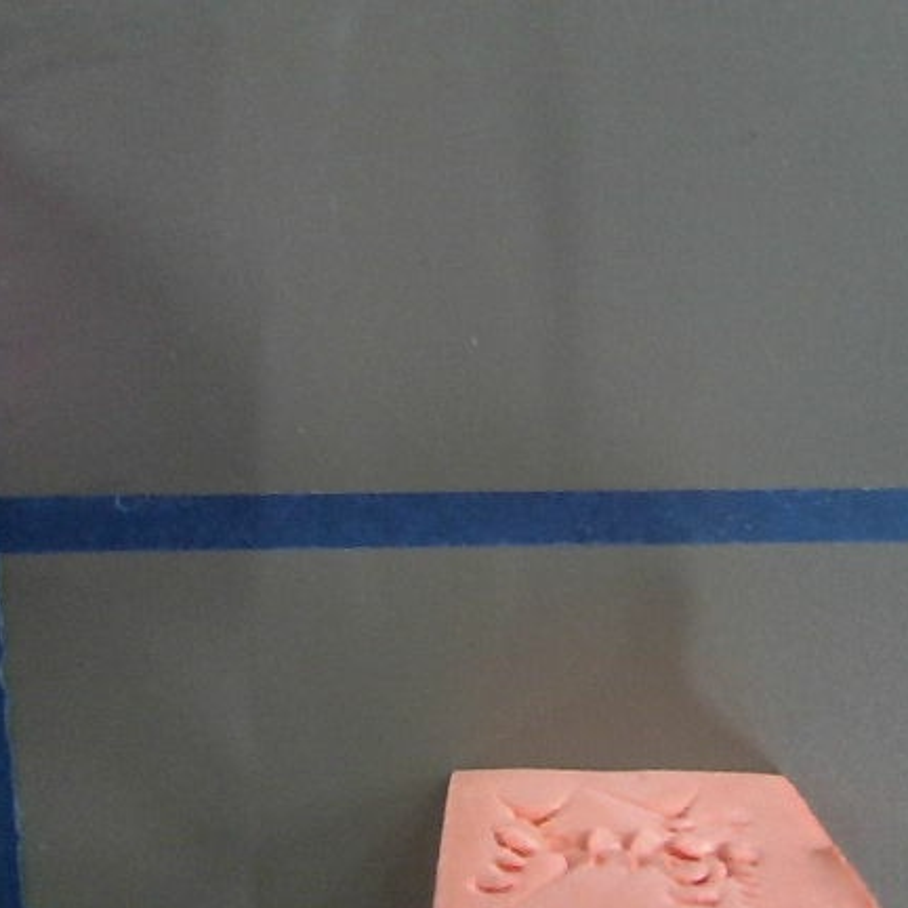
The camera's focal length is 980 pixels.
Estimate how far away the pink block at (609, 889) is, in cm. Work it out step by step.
True span ≈ 6.0 cm
Endpoints: (438, 889), (864, 889)
Span in pixels = 864 − 438 = 426 px
Depth = focal length × true span ÷ span in pixels = 980 × 6.0 ÷ 426 = 13.8 cm
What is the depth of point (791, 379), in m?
0.170
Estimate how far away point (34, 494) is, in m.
0.165
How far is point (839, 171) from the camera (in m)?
0.166
